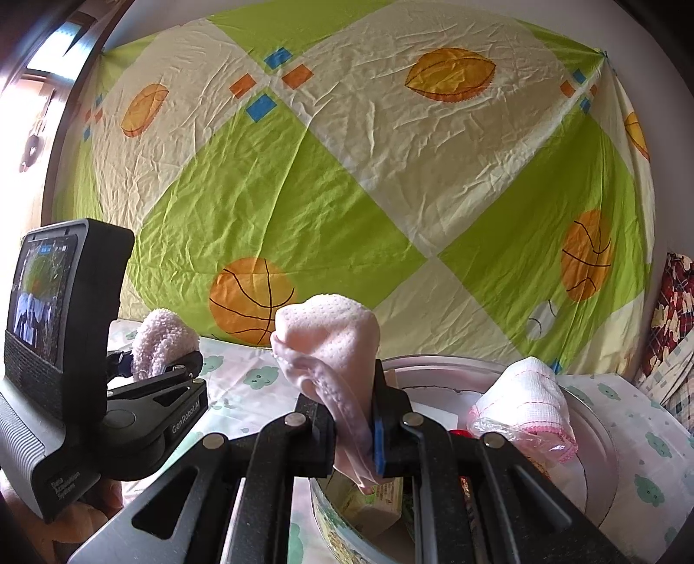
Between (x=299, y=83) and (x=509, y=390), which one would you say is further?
(x=299, y=83)

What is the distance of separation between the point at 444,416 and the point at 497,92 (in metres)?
0.451

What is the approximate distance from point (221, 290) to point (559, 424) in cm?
44.5

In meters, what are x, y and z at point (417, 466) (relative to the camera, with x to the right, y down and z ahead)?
(0.020, 0.049, 0.066)

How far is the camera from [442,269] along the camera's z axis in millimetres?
356

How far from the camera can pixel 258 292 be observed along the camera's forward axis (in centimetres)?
36.9

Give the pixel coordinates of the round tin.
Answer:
[594, 428]

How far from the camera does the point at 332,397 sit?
0.086 meters

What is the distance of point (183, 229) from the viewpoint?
35.1 cm

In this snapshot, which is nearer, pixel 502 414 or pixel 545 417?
pixel 545 417

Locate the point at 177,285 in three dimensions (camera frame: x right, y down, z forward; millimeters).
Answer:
(-289, -22, 379)

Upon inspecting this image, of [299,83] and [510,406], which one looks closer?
[510,406]

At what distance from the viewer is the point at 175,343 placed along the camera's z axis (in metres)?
0.164

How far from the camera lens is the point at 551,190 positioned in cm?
30.7

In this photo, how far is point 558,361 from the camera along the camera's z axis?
367 mm

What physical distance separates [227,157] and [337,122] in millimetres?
166

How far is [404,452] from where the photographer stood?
69 mm

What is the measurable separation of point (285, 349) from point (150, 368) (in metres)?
0.129
